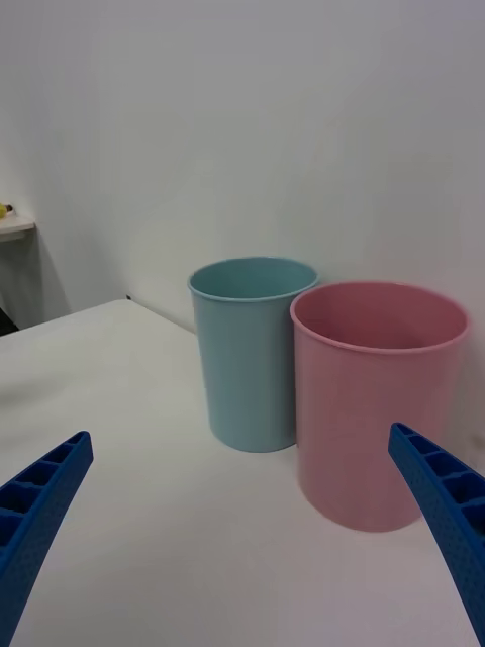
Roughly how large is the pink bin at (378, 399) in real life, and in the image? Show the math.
Actual span: about 26.7 cm
Edges: (379, 282), (379, 532)
Span in the image = 532 - 282 = 250 px
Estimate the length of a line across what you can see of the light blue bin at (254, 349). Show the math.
Actual span: about 26.7 cm
Edges: (253, 257), (253, 452)
Span in the image = 452 - 257 = 195 px
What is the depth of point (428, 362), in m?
0.318
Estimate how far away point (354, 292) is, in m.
0.452
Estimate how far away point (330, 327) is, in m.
0.465
